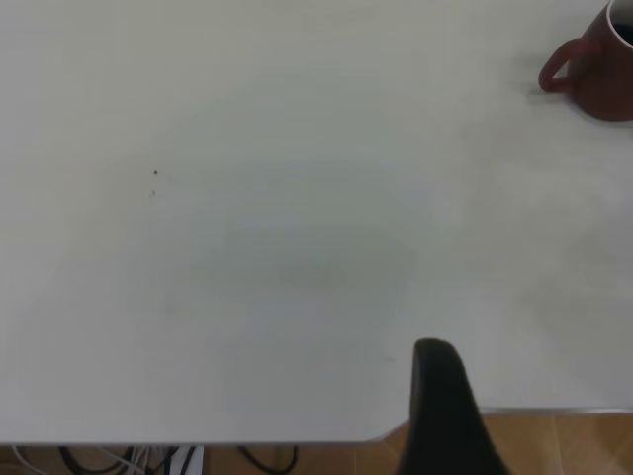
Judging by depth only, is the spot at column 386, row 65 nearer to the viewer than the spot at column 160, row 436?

No.

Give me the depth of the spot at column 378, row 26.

62.3 centimetres.

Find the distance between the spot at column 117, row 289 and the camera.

50.0 centimetres.

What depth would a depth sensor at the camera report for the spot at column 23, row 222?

52.6 centimetres.

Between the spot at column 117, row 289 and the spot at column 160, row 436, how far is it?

12.6 centimetres.

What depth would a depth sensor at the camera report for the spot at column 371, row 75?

59.6 centimetres.

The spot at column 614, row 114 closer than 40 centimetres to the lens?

No.

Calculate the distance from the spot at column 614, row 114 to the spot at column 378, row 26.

24.3 centimetres.

